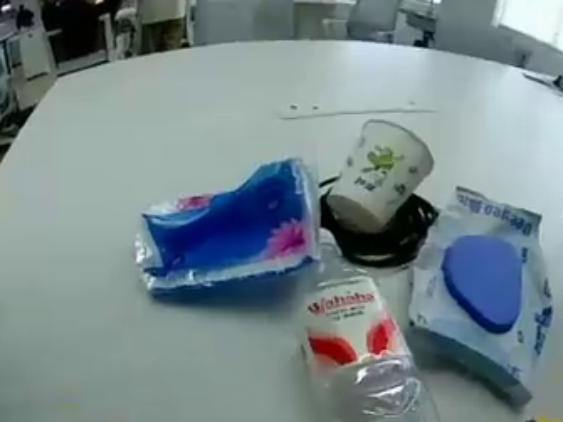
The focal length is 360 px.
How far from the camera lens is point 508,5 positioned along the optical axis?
2.09 meters

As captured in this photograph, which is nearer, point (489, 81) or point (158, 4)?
point (489, 81)

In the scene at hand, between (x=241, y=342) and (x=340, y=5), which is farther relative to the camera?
(x=340, y=5)

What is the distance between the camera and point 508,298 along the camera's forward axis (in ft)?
0.76

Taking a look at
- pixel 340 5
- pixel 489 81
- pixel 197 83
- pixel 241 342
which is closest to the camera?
pixel 241 342

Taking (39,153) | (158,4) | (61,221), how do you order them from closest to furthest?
(61,221), (39,153), (158,4)

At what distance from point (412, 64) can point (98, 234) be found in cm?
89.6

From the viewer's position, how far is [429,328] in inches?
7.69

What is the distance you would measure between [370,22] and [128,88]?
2.81 meters

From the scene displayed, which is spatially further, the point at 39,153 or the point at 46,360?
the point at 39,153

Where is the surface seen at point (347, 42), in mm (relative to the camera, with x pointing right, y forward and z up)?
(191, 1049, 553)

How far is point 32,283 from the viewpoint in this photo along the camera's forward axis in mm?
254

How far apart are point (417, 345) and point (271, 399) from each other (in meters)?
0.11

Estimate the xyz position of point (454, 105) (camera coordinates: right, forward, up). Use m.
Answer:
(0.338, 0.636, 0.227)

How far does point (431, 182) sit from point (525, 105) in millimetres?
661

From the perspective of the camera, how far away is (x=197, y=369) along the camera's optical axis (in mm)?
203

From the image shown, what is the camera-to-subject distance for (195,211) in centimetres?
25.5

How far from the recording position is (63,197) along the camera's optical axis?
35.2 centimetres

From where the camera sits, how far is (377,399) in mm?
140

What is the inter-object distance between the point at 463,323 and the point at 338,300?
111 mm

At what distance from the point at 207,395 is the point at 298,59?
77.7 centimetres

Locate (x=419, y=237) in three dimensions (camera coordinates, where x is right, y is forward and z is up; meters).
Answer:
(0.119, 0.290, -0.021)

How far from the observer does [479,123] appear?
0.57m
